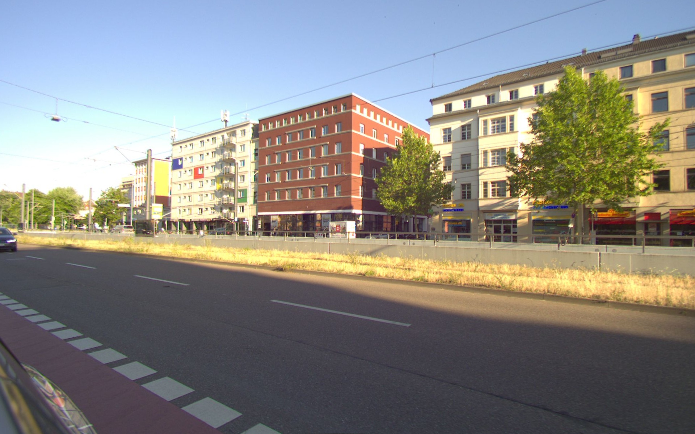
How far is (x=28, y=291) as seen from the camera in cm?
831

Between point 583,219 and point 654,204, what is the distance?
534 centimetres

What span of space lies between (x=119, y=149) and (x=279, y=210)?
3584cm

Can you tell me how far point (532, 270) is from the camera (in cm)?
1098

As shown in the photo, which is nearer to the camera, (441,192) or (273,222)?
(441,192)

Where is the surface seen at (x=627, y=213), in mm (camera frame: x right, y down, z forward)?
(25403, -195, 32143)

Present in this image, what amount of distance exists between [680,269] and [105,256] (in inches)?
855

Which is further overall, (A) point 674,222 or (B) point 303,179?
(B) point 303,179

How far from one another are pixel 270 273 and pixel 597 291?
8160 mm

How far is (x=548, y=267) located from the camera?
11.0m

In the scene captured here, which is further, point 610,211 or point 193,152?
point 193,152

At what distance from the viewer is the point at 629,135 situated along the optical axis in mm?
29393

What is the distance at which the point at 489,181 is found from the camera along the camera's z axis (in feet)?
129

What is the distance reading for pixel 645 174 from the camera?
2596cm

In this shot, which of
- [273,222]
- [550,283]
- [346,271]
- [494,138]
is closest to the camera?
[550,283]

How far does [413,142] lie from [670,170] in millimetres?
22097

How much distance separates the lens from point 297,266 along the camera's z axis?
11.3 meters

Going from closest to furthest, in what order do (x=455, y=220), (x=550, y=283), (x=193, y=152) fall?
1. (x=550, y=283)
2. (x=455, y=220)
3. (x=193, y=152)

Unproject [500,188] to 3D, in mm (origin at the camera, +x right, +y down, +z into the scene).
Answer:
(17060, -2881, 38968)

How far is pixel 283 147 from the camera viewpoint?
60528mm

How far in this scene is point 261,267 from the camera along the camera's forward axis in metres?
11.7

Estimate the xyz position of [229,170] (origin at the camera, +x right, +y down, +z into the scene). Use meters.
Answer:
(-21.27, -8.22, 68.21)

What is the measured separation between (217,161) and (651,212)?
2635 inches
